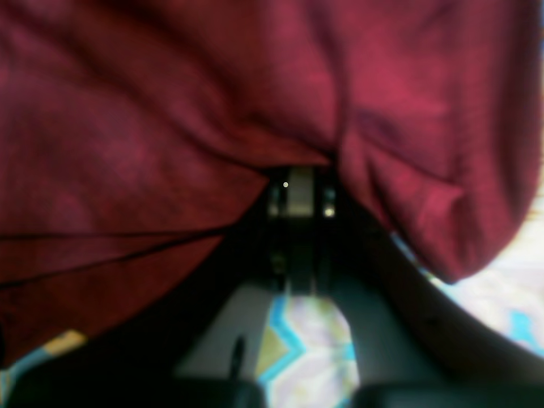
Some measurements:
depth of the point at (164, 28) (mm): 117
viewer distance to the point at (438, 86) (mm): 113
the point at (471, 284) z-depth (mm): 123
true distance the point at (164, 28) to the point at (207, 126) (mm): 39
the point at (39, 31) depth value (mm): 118
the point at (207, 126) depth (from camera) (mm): 114
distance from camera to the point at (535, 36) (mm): 120
